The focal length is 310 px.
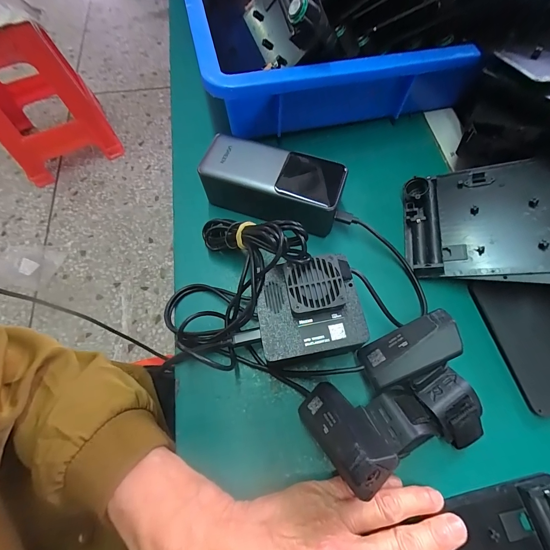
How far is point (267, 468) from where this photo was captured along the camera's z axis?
23.1cm

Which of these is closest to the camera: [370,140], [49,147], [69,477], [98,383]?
[69,477]

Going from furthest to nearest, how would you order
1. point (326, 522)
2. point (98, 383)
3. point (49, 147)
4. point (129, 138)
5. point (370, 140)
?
point (129, 138), point (49, 147), point (370, 140), point (98, 383), point (326, 522)

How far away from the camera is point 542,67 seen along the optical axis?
0.794ft

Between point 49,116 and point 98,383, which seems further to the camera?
point 49,116

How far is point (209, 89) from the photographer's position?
26.2 centimetres

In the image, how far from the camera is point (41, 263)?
1.130m

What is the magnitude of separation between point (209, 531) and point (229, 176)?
245 mm

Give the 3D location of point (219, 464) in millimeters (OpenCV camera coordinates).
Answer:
(-39, 136, 233)

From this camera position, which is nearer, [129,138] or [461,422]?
[461,422]

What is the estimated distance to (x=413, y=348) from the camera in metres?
0.212

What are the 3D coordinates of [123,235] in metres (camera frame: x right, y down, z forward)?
(-0.569, -0.154, 1.191)

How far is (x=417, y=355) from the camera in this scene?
0.695 feet

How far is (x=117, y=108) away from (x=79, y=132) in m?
0.385

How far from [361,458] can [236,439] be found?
10.1 centimetres

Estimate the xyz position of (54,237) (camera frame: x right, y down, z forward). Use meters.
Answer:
(-0.835, -0.148, 1.211)

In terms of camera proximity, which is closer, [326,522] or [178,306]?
[326,522]

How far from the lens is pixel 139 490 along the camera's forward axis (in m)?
0.200

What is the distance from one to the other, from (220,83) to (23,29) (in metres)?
1.124

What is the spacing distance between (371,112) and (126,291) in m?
1.016

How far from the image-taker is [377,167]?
1.068ft

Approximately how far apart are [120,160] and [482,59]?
1402 mm

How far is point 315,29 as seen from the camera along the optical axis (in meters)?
0.239
